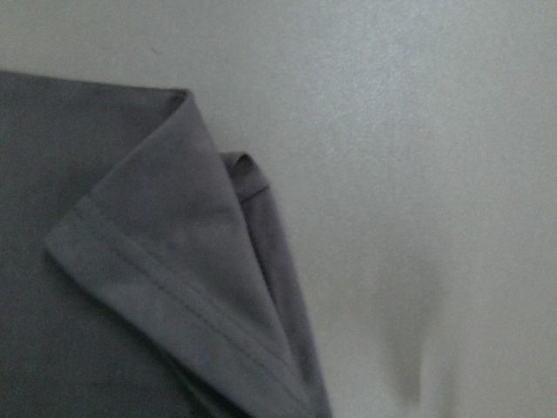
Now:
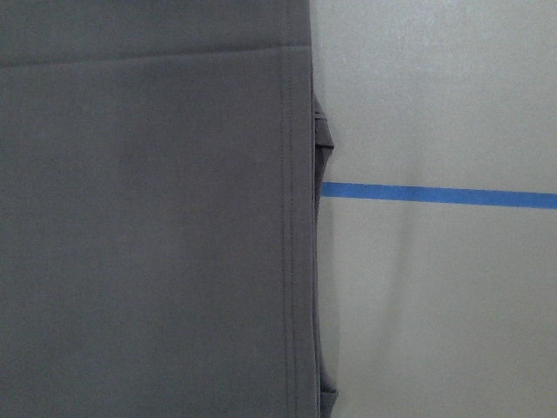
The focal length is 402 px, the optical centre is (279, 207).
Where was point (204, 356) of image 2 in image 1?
out of view
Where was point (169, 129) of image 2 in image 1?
out of view
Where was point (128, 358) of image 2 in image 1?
out of view
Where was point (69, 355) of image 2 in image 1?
out of view
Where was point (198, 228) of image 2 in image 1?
out of view
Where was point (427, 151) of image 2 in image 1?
out of view
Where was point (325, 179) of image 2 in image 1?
out of view
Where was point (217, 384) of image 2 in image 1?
out of view
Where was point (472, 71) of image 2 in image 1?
out of view
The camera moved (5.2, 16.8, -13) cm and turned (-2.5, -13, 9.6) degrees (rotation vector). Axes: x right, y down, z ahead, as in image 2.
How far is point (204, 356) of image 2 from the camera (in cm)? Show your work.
Match in image 1: out of view, so can't triangulate
Depth by eye ≈ 28.1 cm
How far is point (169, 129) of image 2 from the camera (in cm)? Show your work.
Match in image 1: out of view, so can't triangulate
Depth by eye ≈ 28.4 cm
